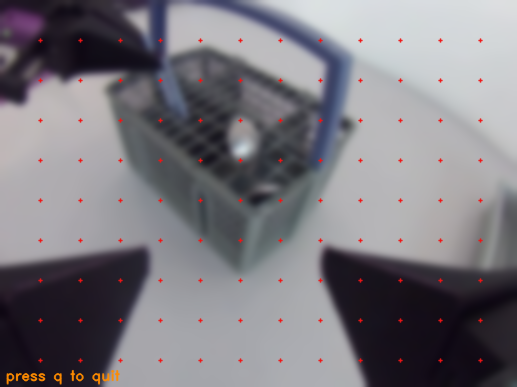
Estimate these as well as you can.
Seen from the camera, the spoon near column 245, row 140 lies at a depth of 19.2 centimetres.
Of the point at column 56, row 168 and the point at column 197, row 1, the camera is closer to the point at column 197, row 1.
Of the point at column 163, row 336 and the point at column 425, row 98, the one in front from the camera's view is the point at column 163, row 336.
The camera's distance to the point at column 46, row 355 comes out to 3.9 centimetres.
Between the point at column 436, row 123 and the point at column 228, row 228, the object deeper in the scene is the point at column 436, row 123.
